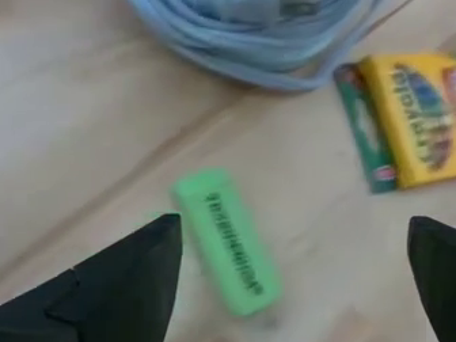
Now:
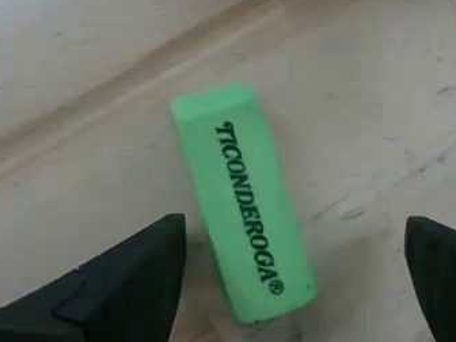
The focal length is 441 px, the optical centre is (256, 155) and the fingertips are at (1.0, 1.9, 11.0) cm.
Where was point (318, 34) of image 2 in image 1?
[256, 130]
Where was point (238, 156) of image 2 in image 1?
[223, 214]
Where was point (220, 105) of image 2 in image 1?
[207, 184]
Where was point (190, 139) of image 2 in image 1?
[192, 207]
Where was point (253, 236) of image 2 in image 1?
[239, 262]
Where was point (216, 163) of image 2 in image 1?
[209, 220]
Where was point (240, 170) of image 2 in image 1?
[226, 222]
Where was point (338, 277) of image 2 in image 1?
[290, 281]
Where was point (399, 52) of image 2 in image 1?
[307, 134]
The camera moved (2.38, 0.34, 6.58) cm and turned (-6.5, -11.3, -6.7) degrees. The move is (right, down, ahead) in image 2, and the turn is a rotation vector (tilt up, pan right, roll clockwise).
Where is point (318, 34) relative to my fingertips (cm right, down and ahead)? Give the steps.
Same point in image 1: (256, 130)
Lens distortion: small
Without the rotation = (256, 130) rotated by (6.5, 11.3, 6.7) degrees = (351, 84)
Disparity in y = 84 − 34 = 50 px
Pixels from centre = 84 − 155 = -71 px
Depth = (focal length × move down − pixels from centre × move ahead) ÷ disparity = (441 × 0.34 − (-71) × 6.58) ÷ 50 = (149.94 − (-467.18)) ÷ 50 = 617.12 ÷ 50 = 12.3 cm
Right of the camera = (x − centre x) × depth ÷ focal length = (318 − 256) × 12.3 ÷ 441 = 1.7 cm
Down from the camera = (y − centre y) × depth ÷ focal length = (34 − 155) × 12.3 ÷ 441 = -3.4 cm
Offset = (right, down, depth) − fingertips = (1.7, -3.4, 12.3) − (1.0, 1.9, 11.0) = (0.7, -5.3, 1.3) cm
If I closed now, would that point be between the fingertips? no
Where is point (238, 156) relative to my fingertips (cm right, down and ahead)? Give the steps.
Same point in image 1: (223, 214)
Lens distortion: small
Without the rotation = (223, 214) rotated by (6.5, 11.3, 6.7) degrees = (306, 165)
Disparity in x = 306 − 238 = 68 px
Pixels from centre = 306 − 256 = 50 px
Depth = (focal length × move right − pixels from centre × move ahead) ÷ disparity = (441 × 2.38 − 50 × 6.58) ÷ 68 = (1049.58 − 329) ÷ 68 = 720.58 ÷ 68 = 10.6 cm
Right of the camera = (x − centre x) × depth ÷ focal length = (238 − 256) × 10.6 ÷ 441 = -0.4 cm
Down from the camera = (y − centre y) × depth ÷ focal length = (156 − 155) × 10.6 ÷ 441 = 0.0 cm
Offset = (right, down, depth) − fingertips = (-0.4, 0.0, 10.6) − (1.0, 1.9, 11.0) = (-1.4, -1.9, -0.4) cm
If I closed now, would that point be between the fingertips? no
